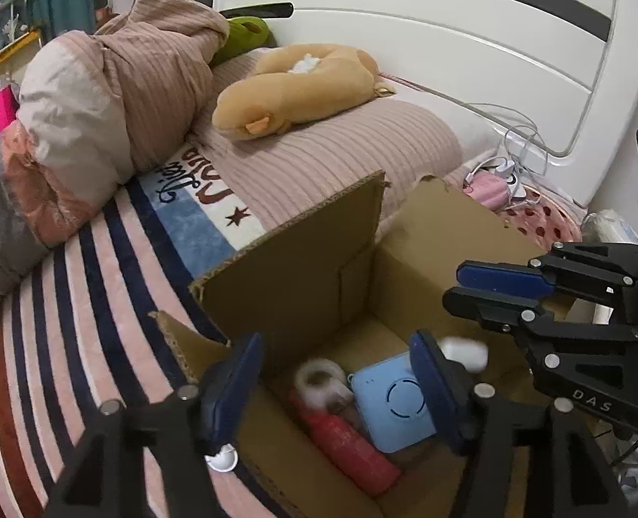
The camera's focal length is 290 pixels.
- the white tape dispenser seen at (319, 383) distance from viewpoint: 23.0 cm.
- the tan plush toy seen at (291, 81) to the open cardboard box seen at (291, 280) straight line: 35.0 cm.
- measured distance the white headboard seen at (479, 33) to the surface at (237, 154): 51.8 cm.
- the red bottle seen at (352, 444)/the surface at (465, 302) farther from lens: The red bottle seen at (352, 444).
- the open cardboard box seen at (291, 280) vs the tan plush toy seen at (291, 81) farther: The tan plush toy.
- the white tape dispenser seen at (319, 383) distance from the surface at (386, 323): 9.4 cm.
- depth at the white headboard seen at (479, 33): 36.1 cm.
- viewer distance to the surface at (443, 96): 50.1 cm.
